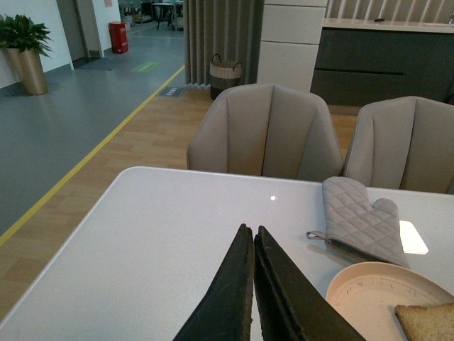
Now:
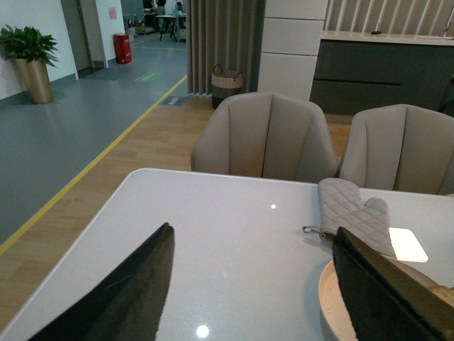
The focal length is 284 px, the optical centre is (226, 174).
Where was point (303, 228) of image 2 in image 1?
[307, 233]
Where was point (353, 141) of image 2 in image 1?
[359, 137]
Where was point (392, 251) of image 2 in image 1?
[404, 260]
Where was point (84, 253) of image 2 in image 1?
[69, 263]
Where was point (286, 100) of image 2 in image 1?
[288, 92]
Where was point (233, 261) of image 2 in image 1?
hidden
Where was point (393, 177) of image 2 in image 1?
[400, 174]
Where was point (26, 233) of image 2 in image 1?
[20, 230]
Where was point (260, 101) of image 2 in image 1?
[260, 93]
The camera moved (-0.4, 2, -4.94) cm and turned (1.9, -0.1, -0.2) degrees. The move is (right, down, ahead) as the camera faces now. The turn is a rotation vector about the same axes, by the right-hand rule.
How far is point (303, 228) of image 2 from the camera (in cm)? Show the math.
Same point in image 1: (307, 233)
Lens distortion: small
Without the rotation = (307, 233) rotated by (-1.9, 0.1, 0.2) degrees = (308, 243)
Shift in y = 243 - 228 = 15 px
Pixels from centre = 243 - 174 = 69 px
Depth = (focal length · move down - pixels from centre · move ahead) / shift = (284 · 2 - 69 · (-4.94)) / 15 = (568 - (-340.86)) / 15 = 908.86 / 15 = 60.6 cm
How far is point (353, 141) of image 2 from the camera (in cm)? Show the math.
Same point in image 1: (359, 137)
Lens distortion: small
Without the rotation = (359, 137) rotated by (-1.9, 0.1, 0.2) degrees = (359, 147)
Shift in x = 359 - 353 = 6 px, too small to triangulate
Estimated depth ≈ 84.7 cm
